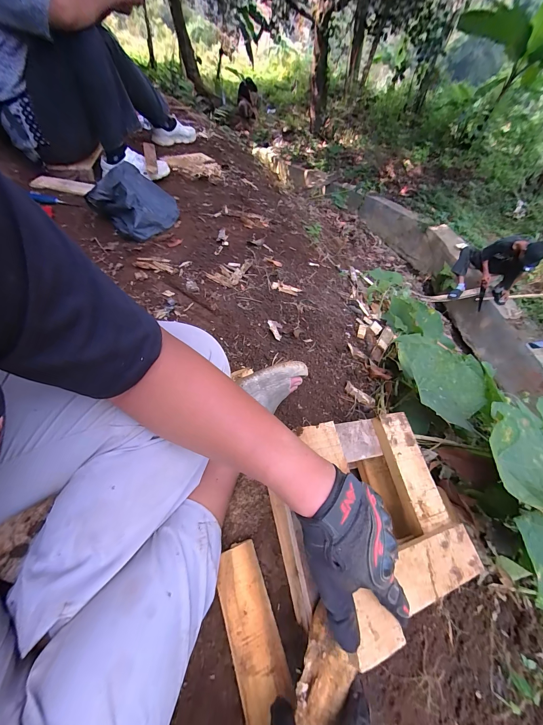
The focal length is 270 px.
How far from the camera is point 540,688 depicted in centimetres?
42.8

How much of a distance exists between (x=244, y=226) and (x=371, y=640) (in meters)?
1.180

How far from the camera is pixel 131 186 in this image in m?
0.925

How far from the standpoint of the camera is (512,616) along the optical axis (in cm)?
52.4

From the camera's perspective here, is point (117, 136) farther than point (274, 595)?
Yes

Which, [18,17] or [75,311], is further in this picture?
[18,17]

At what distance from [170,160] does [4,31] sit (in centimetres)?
62.0

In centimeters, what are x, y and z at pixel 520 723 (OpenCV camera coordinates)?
(39.8, 57.7, 44.0)

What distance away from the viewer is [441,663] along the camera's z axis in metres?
0.413

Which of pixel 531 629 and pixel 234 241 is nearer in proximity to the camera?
pixel 531 629

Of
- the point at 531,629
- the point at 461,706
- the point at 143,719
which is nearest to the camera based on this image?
the point at 143,719

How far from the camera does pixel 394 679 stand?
1.228 feet

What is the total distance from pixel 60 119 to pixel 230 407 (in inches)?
54.82

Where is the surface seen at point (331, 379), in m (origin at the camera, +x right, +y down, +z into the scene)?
(0.143, 0.041, 0.659)

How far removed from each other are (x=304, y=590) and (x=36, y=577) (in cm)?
30.8

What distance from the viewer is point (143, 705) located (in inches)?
9.73

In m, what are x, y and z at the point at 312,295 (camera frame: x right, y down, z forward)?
(0.135, -0.219, 0.904)

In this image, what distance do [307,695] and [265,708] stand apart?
0.077 m

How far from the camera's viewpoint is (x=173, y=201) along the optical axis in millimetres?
1031

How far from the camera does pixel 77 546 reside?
1.003ft

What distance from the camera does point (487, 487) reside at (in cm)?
55.3

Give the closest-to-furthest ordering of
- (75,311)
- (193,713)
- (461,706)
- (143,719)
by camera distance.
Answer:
(75,311), (143,719), (193,713), (461,706)

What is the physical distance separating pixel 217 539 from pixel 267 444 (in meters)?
0.218
